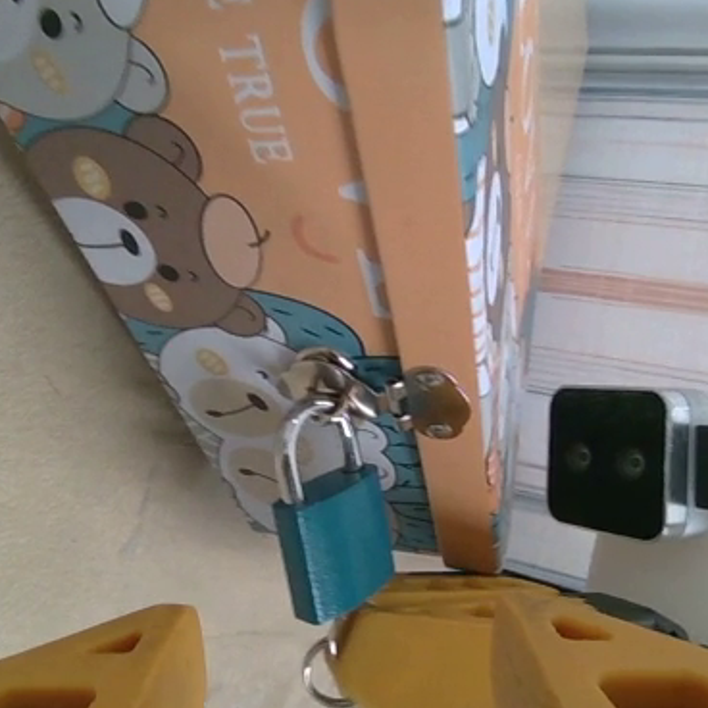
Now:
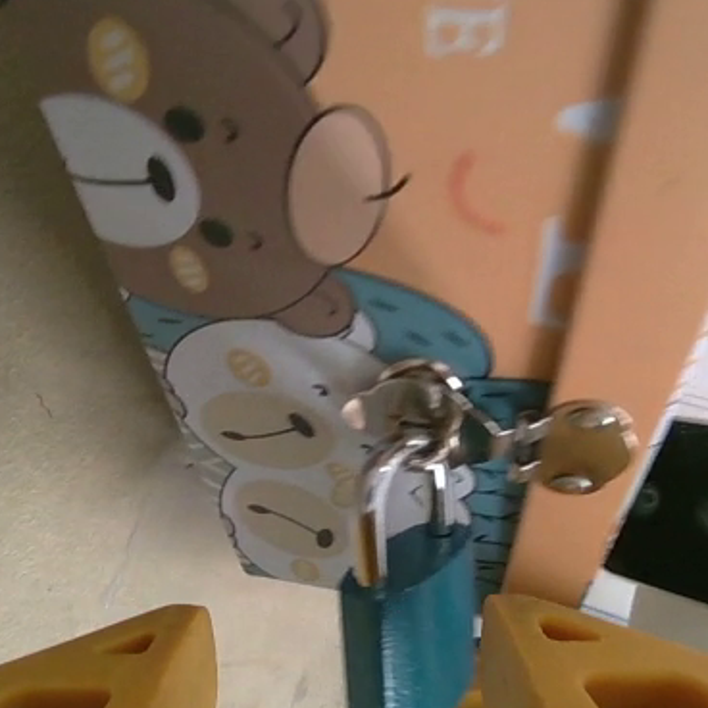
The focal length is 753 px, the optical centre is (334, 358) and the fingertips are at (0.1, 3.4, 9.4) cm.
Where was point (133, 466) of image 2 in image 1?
[136, 441]
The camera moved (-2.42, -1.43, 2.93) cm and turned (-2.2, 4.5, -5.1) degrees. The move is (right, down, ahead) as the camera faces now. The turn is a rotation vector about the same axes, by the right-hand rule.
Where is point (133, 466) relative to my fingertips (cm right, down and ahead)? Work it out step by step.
In image 1: (136, 441)
Lens distortion: small
With the camera's turn undone = (136, 441) rotated by (2.2, -4.5, 5.1) degrees = (67, 393)
Disparity in y = 393 - 466 = -73 px
Pixels from centre = 393 - 358 = 35 px
Depth = (focal length * move down - pixels from centre * move ahead) / disparity = (753 * (-1.43) - 35 * 2.93) / (-73) = (-1076.79 - 102.55) / (-73) = -1179.34 / (-73) = 16.2 cm
Right of the camera = (x - centre x) * depth / focal length = (133 - 334) * 16.2 / 753 = -4.3 cm
Down from the camera = (y - centre y) * depth / focal length = (466 - 358) * 16.2 / 753 = 2.3 cm
From the fingertips = (right, down, depth) - fingertips = (-4.3, 2.3, 16.2) - (0.1, 3.4, 9.4) = (-4.4, -1.1, 6.8) cm
Between the fingers? no
